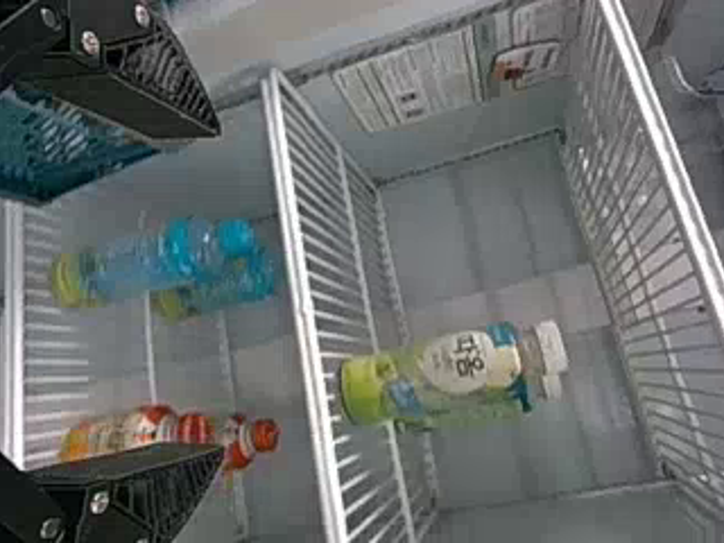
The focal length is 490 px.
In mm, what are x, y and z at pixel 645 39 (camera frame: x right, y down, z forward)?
(298, -244, 492)

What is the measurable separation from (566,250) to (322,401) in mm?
446

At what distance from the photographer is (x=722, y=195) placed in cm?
60.0

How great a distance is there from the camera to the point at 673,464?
541 mm

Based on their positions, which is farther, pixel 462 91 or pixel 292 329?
pixel 292 329

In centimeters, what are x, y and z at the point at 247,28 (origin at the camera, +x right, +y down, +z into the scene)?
(-9.4, -20.2, 41.2)

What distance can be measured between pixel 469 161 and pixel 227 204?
35.2 cm

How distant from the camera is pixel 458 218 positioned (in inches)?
27.90

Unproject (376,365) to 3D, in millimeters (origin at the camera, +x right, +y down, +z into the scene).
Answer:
(13, 76, 397)

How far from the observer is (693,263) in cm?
30.6

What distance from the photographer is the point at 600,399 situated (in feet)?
1.999

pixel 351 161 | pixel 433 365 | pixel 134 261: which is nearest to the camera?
pixel 433 365

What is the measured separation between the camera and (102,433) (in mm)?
462

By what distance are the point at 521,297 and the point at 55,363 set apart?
1.775 feet

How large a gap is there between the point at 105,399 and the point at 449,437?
0.421m

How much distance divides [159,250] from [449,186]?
41.7cm

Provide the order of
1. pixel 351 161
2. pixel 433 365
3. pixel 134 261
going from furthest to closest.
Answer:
pixel 351 161, pixel 134 261, pixel 433 365

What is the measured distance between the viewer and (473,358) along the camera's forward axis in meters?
0.368

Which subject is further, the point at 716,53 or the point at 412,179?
the point at 412,179

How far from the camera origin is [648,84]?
1.084 feet

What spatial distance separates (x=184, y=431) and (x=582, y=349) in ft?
1.583

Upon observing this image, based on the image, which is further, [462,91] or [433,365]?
[462,91]

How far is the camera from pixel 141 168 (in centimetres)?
58.3
